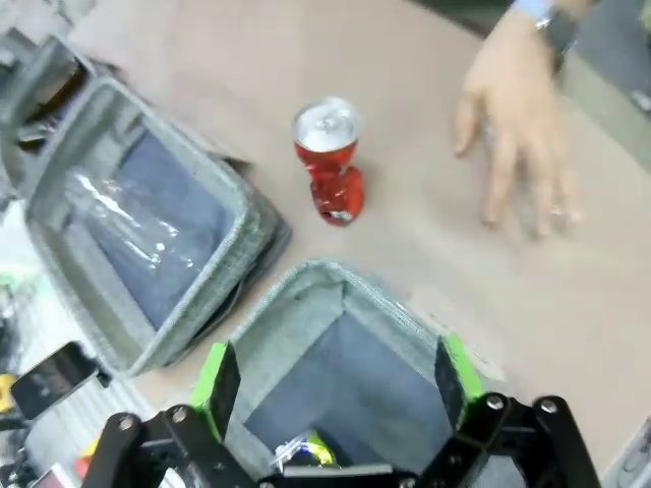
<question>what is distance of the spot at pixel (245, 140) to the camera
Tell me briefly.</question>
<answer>About 41.1 cm from the camera.</answer>
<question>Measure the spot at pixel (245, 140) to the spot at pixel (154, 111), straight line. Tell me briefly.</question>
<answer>Just about 12.0 cm.</answer>
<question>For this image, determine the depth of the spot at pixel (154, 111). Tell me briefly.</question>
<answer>Approximately 31.8 cm.</answer>
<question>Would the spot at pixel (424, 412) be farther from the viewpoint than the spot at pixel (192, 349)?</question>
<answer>No</answer>
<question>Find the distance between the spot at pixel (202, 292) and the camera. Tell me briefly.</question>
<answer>30.2 cm or so.</answer>
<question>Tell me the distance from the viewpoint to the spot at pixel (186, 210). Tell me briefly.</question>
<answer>Roughly 39.9 cm from the viewpoint.</answer>
